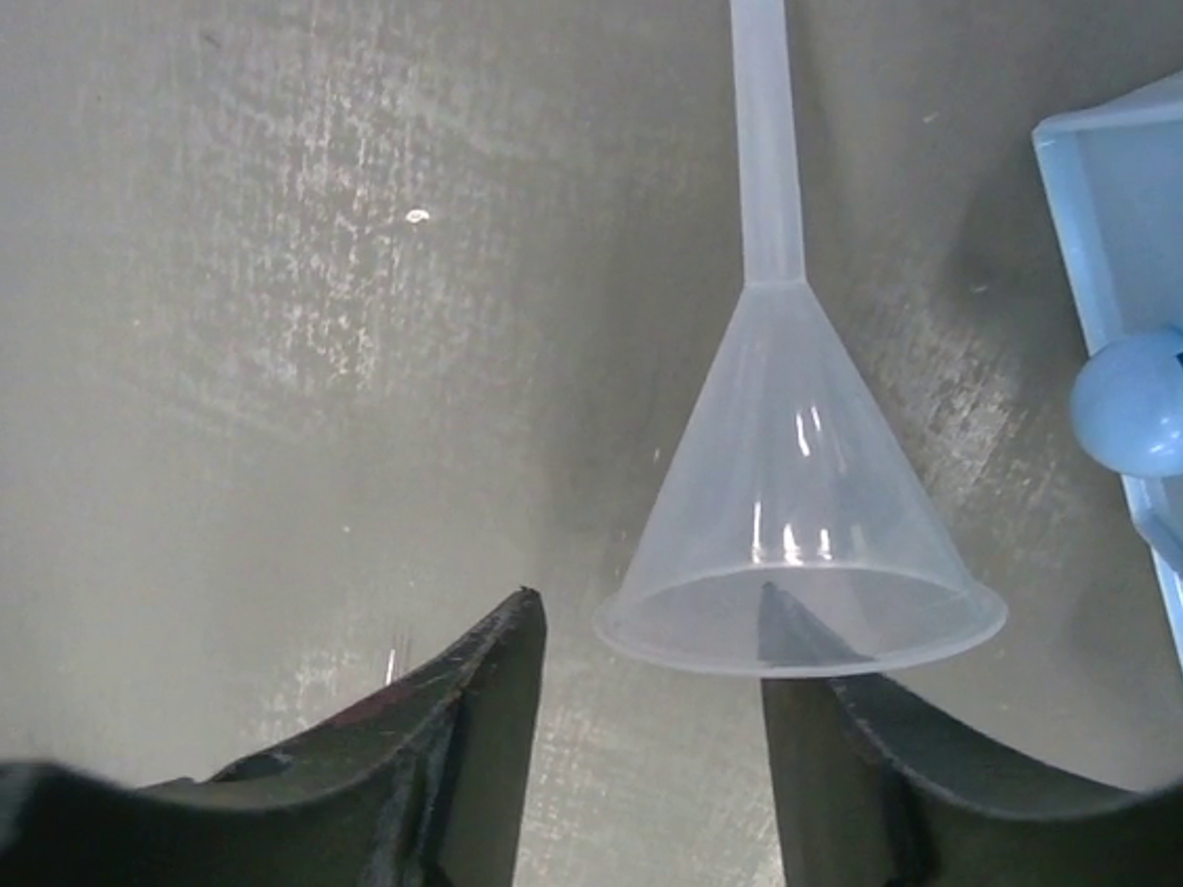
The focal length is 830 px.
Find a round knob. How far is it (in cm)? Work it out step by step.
Position in the image: (1146, 413)
Endpoints: (1129, 336), (1160, 476)
Size in pixels = √((1160 − 1129)² + (476 − 336)²) = 143 px
Real size ≈ 1.8 cm
Distance = focal length × real size ÷ size in pixels = 830 × 1.8 ÷ 143 = 10.4 cm
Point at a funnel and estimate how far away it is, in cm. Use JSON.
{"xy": [791, 497], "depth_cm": 13.5}
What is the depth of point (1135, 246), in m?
0.111
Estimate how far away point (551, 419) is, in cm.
15.7
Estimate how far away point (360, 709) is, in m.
0.092
